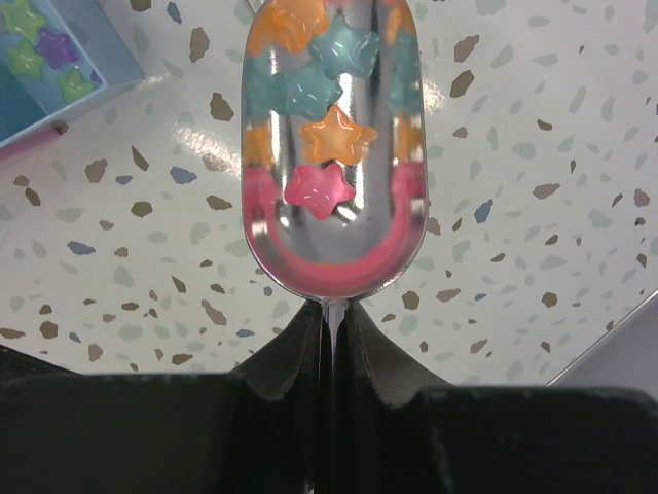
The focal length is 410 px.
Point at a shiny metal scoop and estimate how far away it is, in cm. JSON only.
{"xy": [331, 242], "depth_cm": 12.2}
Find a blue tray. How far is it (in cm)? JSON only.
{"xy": [111, 64], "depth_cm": 21.5}
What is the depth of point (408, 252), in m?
0.126
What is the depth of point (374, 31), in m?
0.128
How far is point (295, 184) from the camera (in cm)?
12.4
